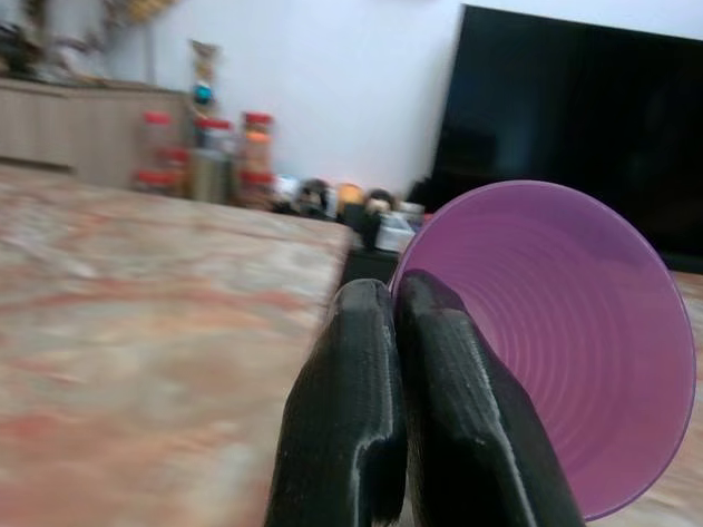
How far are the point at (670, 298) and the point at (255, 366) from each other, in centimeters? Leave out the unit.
35.2

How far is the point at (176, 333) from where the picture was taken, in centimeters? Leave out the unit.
44.0

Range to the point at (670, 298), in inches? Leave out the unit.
4.4

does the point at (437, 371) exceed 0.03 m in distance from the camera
Yes

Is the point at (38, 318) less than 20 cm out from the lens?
No

